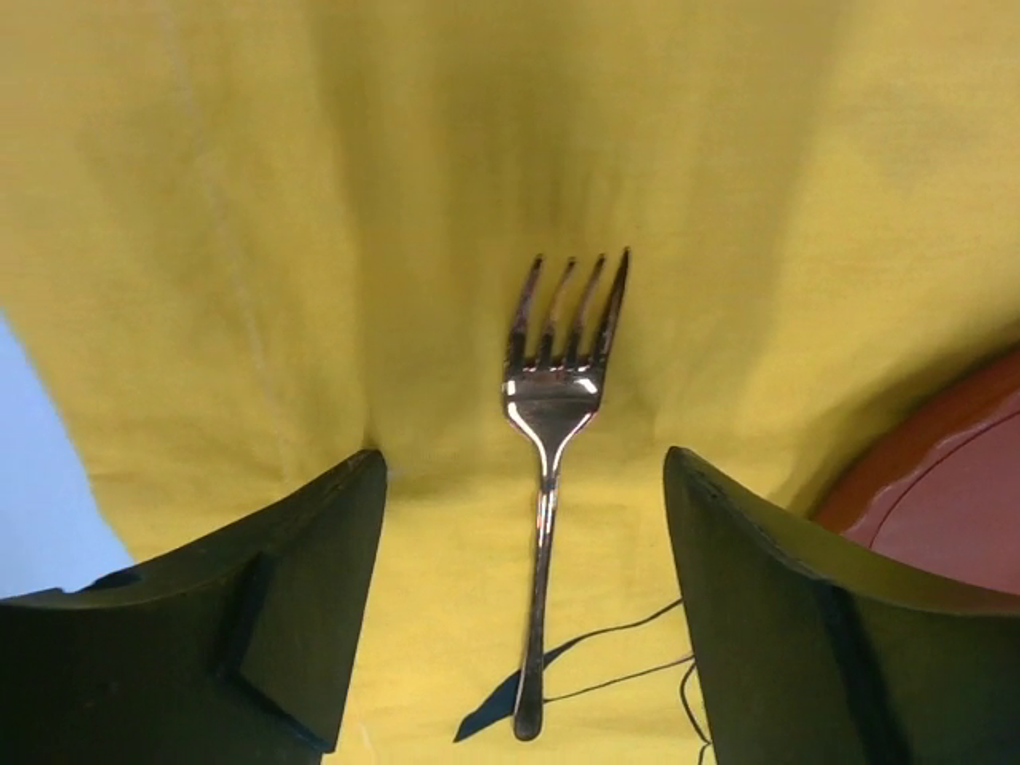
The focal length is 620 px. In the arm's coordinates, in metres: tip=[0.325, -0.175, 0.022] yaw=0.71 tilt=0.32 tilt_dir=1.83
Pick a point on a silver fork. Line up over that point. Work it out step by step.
Silver fork: at (550, 389)
Going straight down, the gripper lands at: (520, 453)
Offset right in the picture ≈ 0.008 m
Offset up in the picture ≈ 0.020 m
Picture right, in the arm's axes = (cos(yaw), sin(yaw)) = (cos(0.71), sin(0.71)) = (0.758, 0.652)
Picture up, in the arm's axes = (-sin(yaw), cos(yaw)) = (-0.652, 0.758)
Move = offset right × picture right + offset up × picture up = 0.008 × (0.758, 0.652) + 0.020 × (-0.652, 0.758) = (-0.007, 0.020) m
Target = tip + move = (0.325, -0.175) + (-0.007, 0.020) = (0.318, -0.155) m
Length of the move = √((-0.007)² + 0.020²) = 0.021 m
Lined up already (within 0.02 m)? 0.021 ≥ 0.02, so no
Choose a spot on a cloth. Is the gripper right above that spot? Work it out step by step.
Cloth: at (281, 211)
Going straight down, the gripper lands at: (520, 453)
Offset right in the picture ≈ -0.042 m
Offset up in the picture ≈ 0.063 m
Picture right, in the arm's axes = (cos(yaw), sin(yaw)) = (cos(0.71), sin(0.71)) = (0.758, 0.652)
Picture up, in the arm's axes = (-sin(yaw), cos(yaw)) = (-0.652, 0.758)
Move = offset right × picture right + offset up × picture up = -0.042 × (0.758, 0.652) + 0.063 × (-0.652, 0.758) = (-0.073, 0.020) m
Target = tip + move = (0.325, -0.175) + (-0.073, 0.020) = (0.252, -0.155) m
Length of the move = √((-0.073)² + 0.020²) = 0.076 m
Lined up (within 0.02 m)? 0.076 ≥ 0.02, so no
